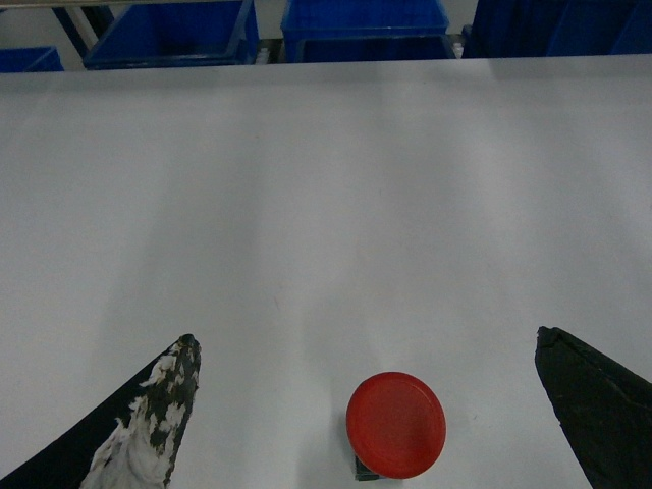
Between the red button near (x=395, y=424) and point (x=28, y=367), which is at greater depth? The more distant is point (x=28, y=367).
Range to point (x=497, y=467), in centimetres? Around 21.1 centimetres.
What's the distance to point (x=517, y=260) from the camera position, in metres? It's 0.283 metres away.
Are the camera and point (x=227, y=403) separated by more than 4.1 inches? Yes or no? yes
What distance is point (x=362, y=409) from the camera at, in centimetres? Approximately 16.2 centimetres.
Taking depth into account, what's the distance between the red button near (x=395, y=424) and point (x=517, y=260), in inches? roughly 6.8 inches
